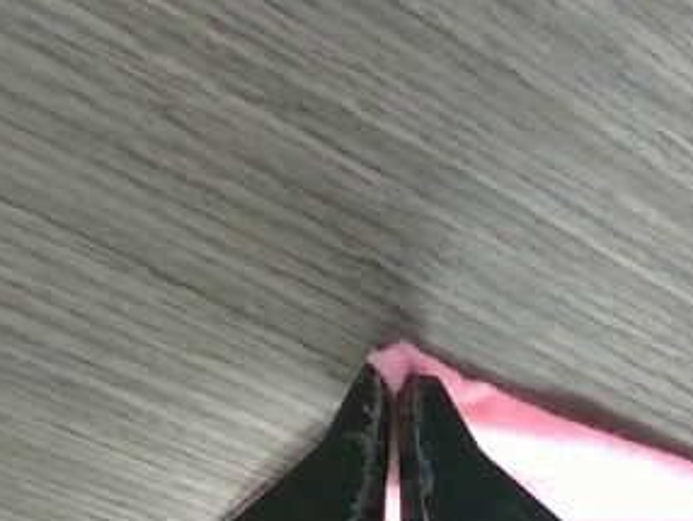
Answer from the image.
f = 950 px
<question>How far from the camera would you say point (606, 161) is? Use a full sentence.</question>
<answer>The depth of point (606, 161) is 13.8 cm.</answer>
<question>I'd like the distance from the camera to point (514, 345). Use a full sentence.</question>
<answer>From where the picture was taken, point (514, 345) is about 15.3 cm away.</answer>
<question>What's the camera's distance to point (350, 226)? Use a full sentence.</question>
<answer>Looking through the camera, point (350, 226) is about 14.0 cm away.</answer>
<question>What's the camera's distance to point (37, 408)? Use a full sentence.</question>
<answer>Seen from the camera, point (37, 408) lies at a depth of 15.1 cm.</answer>
<question>Give the depth of point (139, 350) relative to the camera. Use a full sentence.</question>
<answer>Point (139, 350) sits 14.7 cm from the camera.</answer>
<question>I'd like the distance from the camera to point (580, 308). Use a full sentence.</question>
<answer>Looking through the camera, point (580, 308) is about 15.0 cm away.</answer>
<question>Find the distance between point (507, 95) and the camera. Use a full sentence.</question>
<answer>The distance from the camera to point (507, 95) comes out to 13.2 cm.</answer>
